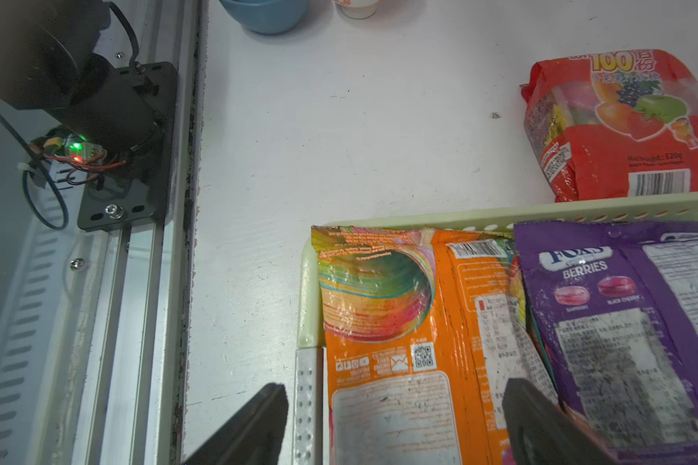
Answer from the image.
If a vertical line through the gripper splits the frame and I delete the piece holding the purple candy packet @ (636, 319), is it the left or right piece that gets deleted? Return JSON.
Answer:
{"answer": "right"}
After a horizontal flip of this photo, the purple candy packet @ (636, 319) would be on which side of the gripper: left or right? Return JSON.
Answer:
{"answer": "left"}
